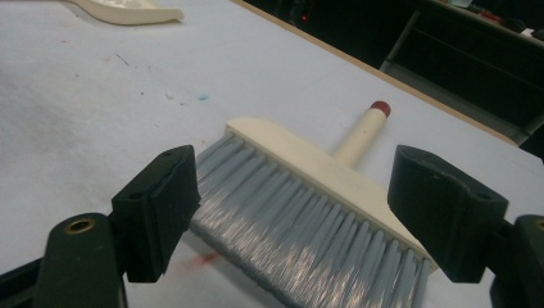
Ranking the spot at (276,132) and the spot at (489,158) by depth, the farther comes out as the spot at (489,158).
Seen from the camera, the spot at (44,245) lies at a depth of 12.6 cm.
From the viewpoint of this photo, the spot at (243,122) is 19.9 cm away.
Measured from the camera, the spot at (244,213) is 15.7 cm away.
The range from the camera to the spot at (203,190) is 16.1 cm.
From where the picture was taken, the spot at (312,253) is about 14.6 cm away.
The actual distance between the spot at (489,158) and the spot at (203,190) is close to 33.5 cm.
